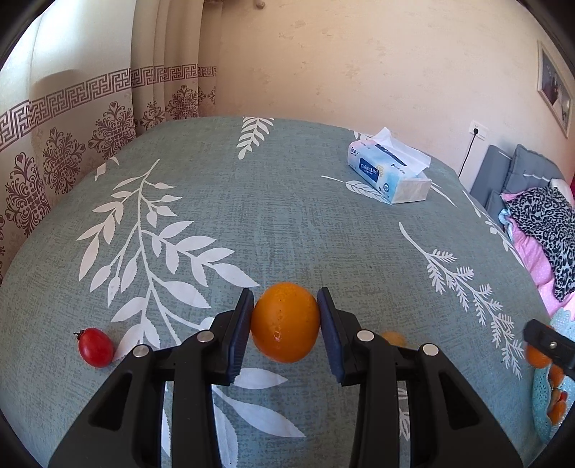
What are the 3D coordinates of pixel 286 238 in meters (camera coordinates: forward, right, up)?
(0.218, 0.001, 0.000)

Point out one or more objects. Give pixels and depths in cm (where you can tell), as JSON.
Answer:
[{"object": "red cherry tomato", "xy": [96, 347]}, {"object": "curtain", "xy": [72, 136]}, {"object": "tissue box", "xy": [390, 169], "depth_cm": 27.6}]

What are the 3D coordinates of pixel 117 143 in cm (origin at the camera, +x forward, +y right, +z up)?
(35.1, -37.0, 20.7)

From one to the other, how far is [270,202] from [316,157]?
0.16 m

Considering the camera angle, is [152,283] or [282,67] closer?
[152,283]

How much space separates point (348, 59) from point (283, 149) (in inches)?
32.25

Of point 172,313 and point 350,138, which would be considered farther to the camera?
point 350,138

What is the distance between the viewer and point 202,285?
16.8 centimetres

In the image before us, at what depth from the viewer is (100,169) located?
0.26m

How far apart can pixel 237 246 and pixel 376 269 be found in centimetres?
13.6

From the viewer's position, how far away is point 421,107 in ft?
2.80

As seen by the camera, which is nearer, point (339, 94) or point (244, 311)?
point (244, 311)

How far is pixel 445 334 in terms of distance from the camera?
15.1 cm

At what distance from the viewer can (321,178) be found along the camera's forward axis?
0.31 m

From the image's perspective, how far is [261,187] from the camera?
274 mm

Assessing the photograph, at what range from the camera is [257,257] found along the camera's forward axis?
19.7 cm

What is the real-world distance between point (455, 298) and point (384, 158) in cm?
22.0

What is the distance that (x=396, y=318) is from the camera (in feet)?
0.54
